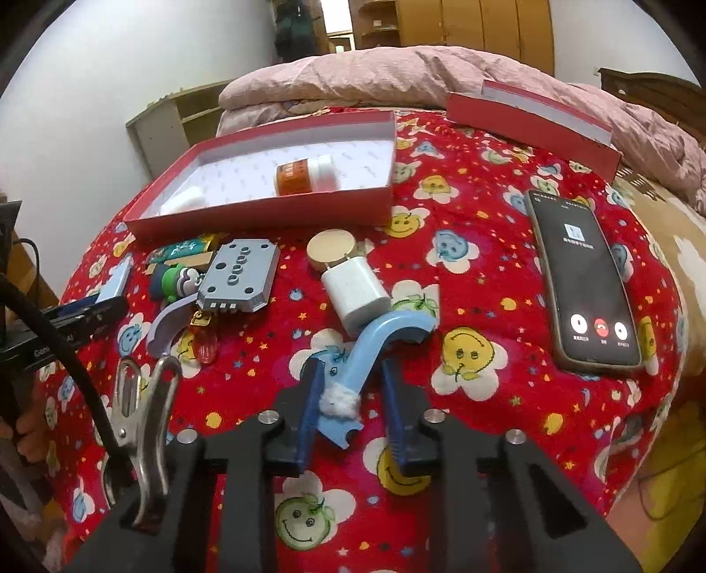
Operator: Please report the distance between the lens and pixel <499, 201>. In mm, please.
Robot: Approximately 191 millimetres.
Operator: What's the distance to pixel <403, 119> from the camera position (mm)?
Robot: Close to 419 millimetres.
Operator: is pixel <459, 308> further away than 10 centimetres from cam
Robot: yes
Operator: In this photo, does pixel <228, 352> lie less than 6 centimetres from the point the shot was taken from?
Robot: no
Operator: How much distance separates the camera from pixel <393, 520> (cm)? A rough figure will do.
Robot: Maybe 8 centimetres.
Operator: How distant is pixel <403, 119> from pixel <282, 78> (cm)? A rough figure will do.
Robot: ~49 centimetres
